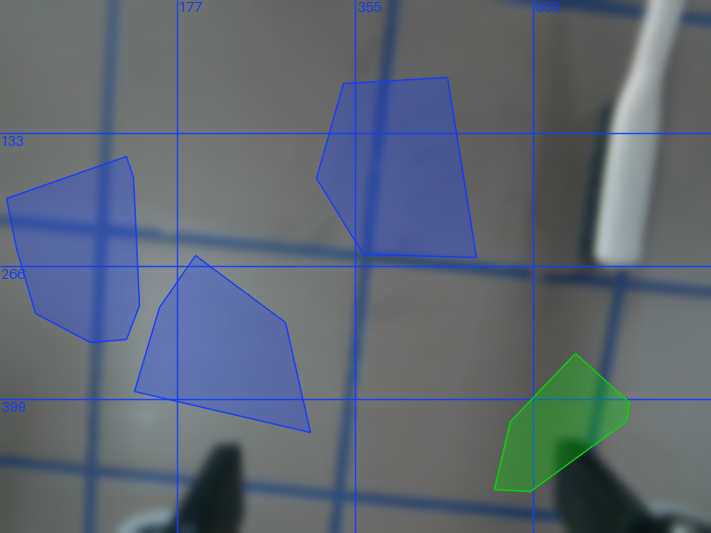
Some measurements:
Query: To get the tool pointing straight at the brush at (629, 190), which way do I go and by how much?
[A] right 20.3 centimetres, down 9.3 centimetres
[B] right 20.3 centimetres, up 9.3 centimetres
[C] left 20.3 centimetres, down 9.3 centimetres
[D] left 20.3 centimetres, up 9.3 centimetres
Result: [B] right 20.3 centimetres, up 9.3 centimetres
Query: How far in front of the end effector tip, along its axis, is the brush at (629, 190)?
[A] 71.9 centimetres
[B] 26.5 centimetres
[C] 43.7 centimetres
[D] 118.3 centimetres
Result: [B] 26.5 centimetres
